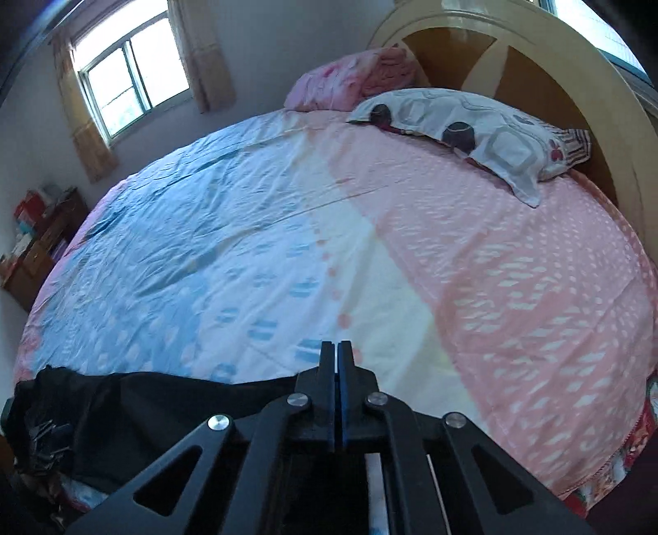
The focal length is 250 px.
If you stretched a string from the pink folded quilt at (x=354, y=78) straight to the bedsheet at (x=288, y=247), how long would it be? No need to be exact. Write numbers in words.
eighty-six centimetres

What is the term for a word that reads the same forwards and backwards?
A palindrome.

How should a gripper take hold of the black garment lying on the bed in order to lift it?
Pinch a raised fold, then lift gently.

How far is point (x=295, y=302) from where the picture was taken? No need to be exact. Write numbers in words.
twenty-four centimetres

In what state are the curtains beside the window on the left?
The curtains are drawn apart, leaving the window uncovered.

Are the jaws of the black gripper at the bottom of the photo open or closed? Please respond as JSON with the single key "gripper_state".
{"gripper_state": "closed"}

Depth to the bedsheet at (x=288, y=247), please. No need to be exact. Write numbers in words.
thirty-three centimetres

